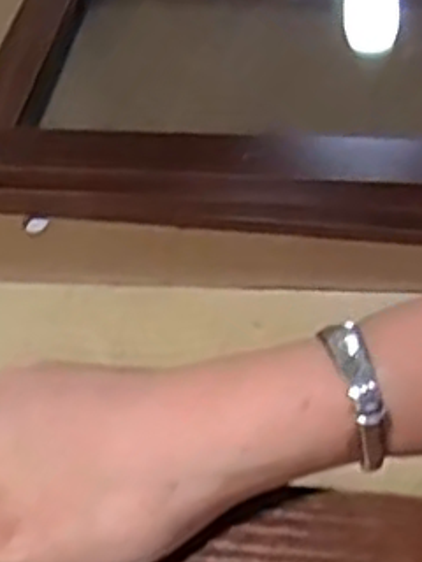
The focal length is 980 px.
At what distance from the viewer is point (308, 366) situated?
306mm

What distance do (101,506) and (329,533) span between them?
7.2cm

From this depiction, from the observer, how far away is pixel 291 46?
0.977m

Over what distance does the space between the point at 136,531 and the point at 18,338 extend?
42.9cm

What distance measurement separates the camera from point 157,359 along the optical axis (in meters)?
0.705

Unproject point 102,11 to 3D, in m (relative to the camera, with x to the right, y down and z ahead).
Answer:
(-0.113, -0.279, 1.002)

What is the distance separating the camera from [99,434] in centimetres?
31.1

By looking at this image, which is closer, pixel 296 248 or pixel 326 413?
pixel 326 413

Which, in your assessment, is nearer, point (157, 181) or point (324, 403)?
point (324, 403)

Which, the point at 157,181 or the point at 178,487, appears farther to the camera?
the point at 157,181

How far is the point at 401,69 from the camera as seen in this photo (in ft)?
2.880

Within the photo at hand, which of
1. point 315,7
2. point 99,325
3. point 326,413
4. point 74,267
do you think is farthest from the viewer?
point 315,7

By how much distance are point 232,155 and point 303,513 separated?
472 mm

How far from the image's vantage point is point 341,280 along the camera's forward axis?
2.416ft

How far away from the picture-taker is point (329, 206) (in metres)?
0.745

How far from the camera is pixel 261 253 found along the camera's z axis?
2.490 ft

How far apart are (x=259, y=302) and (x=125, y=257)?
13.5cm

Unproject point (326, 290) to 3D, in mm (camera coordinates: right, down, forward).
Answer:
(83, 7, 709)

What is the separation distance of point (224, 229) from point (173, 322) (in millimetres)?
99

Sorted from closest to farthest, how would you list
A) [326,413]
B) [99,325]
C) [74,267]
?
[326,413], [99,325], [74,267]

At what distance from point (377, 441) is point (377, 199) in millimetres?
450

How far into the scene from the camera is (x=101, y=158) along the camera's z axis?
0.783m

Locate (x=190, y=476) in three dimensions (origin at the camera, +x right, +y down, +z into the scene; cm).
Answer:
(-0.6, 5.7, 29.9)
